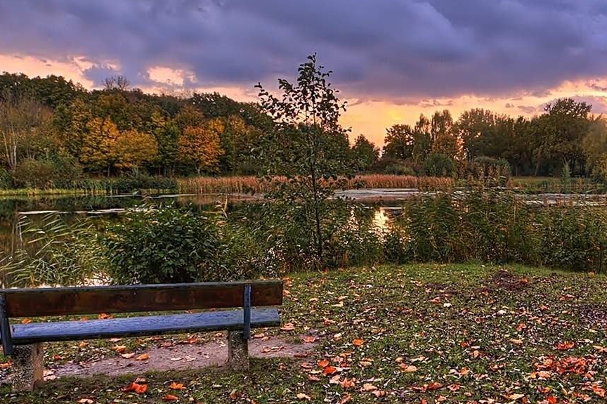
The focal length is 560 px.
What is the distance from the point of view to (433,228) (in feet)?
37.8

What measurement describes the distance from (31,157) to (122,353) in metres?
51.7

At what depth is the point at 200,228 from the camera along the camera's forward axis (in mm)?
9340

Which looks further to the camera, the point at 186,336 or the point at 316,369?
the point at 186,336

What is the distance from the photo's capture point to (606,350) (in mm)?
4849

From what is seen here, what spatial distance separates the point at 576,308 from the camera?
6.42 m

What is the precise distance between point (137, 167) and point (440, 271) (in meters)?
54.2

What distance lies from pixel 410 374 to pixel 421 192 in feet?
27.5

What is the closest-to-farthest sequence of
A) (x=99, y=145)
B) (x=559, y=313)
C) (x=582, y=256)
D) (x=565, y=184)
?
(x=559, y=313) → (x=582, y=256) → (x=565, y=184) → (x=99, y=145)

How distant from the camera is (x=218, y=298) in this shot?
4.94m

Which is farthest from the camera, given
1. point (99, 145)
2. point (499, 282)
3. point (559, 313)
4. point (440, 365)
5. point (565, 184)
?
point (99, 145)

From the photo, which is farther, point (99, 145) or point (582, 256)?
point (99, 145)

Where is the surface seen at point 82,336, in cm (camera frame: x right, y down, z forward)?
(-162, 107, 483)

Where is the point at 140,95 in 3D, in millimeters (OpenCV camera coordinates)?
(-21432, -14744, 88542)

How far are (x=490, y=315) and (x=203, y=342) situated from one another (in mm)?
3296

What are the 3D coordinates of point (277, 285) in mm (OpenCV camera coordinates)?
(-163, 711, 4812)

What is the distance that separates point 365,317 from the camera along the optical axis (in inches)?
269

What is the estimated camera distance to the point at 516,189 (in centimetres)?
1219

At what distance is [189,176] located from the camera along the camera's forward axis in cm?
6727

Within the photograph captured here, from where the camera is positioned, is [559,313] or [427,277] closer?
[559,313]

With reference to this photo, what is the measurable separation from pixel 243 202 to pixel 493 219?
5362 mm

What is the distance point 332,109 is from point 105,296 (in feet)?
23.8

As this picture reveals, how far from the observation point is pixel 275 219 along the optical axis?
11414 mm
